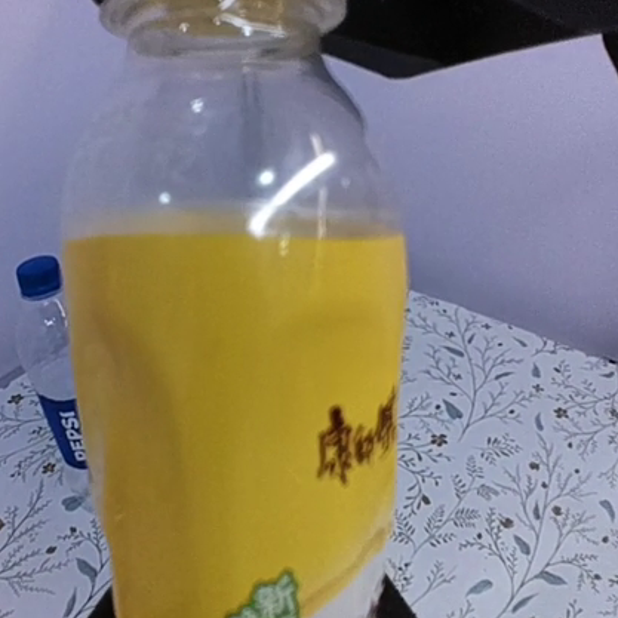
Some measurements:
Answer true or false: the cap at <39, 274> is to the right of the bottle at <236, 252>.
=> False.
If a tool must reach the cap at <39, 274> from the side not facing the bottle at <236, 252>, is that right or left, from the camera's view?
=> Left.
